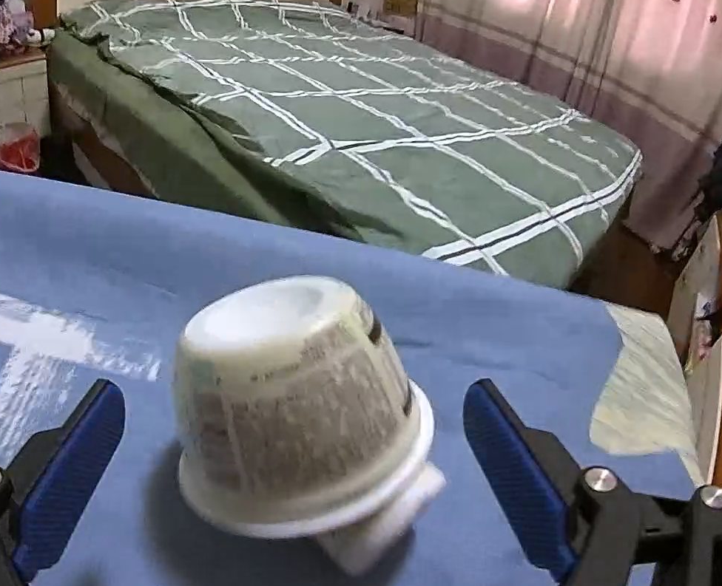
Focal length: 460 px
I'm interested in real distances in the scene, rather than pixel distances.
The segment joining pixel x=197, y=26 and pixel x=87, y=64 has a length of 0.52 m.
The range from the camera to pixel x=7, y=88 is 1.22 m.
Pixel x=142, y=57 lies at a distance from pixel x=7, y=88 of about 0.69 m.
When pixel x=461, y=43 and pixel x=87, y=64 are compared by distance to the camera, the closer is pixel x=87, y=64.
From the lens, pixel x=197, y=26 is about 1.50 m away.
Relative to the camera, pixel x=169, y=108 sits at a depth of 0.94 m.
